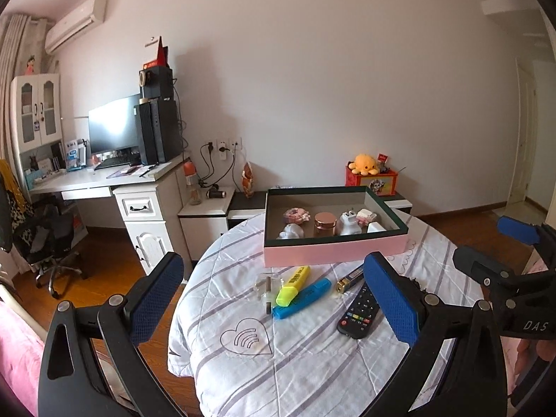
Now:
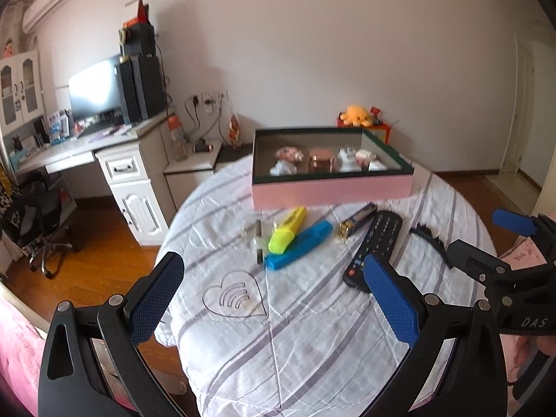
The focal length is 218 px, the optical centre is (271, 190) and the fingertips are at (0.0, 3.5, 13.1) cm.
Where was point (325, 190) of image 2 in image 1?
[327, 251]
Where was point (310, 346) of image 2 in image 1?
[306, 378]
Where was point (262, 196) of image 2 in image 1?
[272, 256]
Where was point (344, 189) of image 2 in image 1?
[345, 250]
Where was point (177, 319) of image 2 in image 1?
[197, 354]
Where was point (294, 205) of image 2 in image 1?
[299, 264]
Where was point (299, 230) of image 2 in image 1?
[302, 287]
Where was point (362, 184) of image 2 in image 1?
[361, 245]
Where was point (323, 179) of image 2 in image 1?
[326, 243]
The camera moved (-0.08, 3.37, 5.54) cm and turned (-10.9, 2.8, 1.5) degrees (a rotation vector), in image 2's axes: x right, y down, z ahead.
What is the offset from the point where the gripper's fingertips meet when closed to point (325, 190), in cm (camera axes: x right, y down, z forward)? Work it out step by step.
Match in image 1: (327, 251)
Lens distortion: too large to triangulate
Depth by eye ≈ 32.3 cm
Right of the camera = (x − centre x) × depth ÷ focal length = (325 − 271) × 32.3 ÷ 218 = 8.0 cm
Down from the camera = (y − centre y) × depth ÷ focal length = (190 − 190) × 32.3 ÷ 218 = 0.0 cm
Offset = (right, down, depth) − fingertips = (8.0, 0.0, 32.3) − (0.0, 3.5, 13.1) = (8.0, -3.5, 19.2) cm
Between the fingers? no
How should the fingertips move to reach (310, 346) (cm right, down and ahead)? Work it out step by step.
Match in image 1: (306, 378)
Lens distortion: too large to triangulate
Depth by eye ≈ 15.6 cm
Right of the camera ≈ 3.5 cm
Down from the camera ≈ 13.9 cm
Offset = (right, down, depth) − fingertips = (3.5, 13.9, 15.6) − (0.0, 3.5, 13.1) = (3.5, 10.4, 2.5) cm
Between the fingers? no
